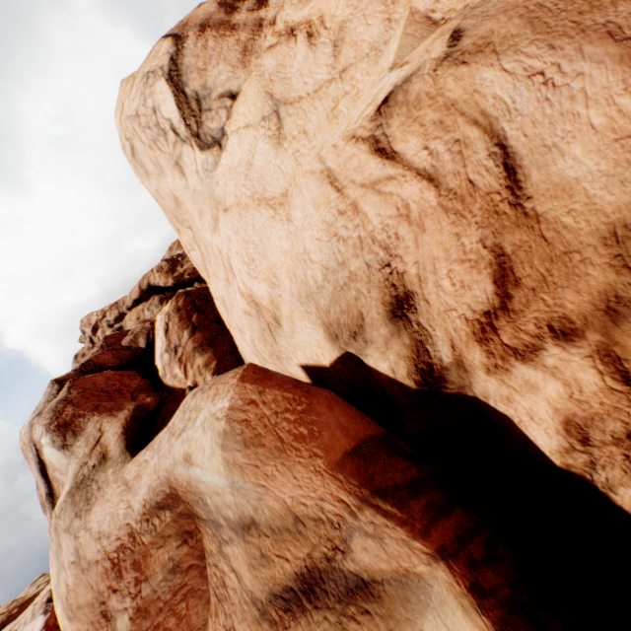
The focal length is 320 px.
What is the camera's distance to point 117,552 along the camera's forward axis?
456 centimetres

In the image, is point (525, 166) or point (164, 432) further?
point (164, 432)

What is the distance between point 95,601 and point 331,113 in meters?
8.04

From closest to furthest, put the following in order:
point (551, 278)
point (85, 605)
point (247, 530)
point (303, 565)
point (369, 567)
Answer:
1. point (551, 278)
2. point (369, 567)
3. point (303, 565)
4. point (247, 530)
5. point (85, 605)

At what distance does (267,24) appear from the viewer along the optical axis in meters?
6.62

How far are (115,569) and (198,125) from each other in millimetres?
8601

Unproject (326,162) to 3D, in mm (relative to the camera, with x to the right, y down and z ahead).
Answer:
(150, -2031, 4180)

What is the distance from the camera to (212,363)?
8.12 meters

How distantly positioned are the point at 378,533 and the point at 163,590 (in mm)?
3419

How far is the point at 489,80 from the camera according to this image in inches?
119

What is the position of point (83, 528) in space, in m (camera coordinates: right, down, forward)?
(-3.61, 3.32, 4.91)

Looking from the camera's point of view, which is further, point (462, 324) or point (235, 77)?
point (235, 77)

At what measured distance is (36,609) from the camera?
4494cm

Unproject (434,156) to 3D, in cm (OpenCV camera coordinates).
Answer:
(127, -171, 338)

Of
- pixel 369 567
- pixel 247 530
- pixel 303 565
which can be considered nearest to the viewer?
pixel 369 567

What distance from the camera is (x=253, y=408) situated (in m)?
3.63

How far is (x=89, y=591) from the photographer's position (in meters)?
4.57

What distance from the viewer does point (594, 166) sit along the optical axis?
2729mm

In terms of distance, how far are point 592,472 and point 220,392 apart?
4.03 m

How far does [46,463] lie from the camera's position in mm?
7637

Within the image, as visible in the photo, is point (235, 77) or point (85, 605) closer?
point (85, 605)

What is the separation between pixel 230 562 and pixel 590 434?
427 centimetres

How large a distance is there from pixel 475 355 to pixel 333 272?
199cm
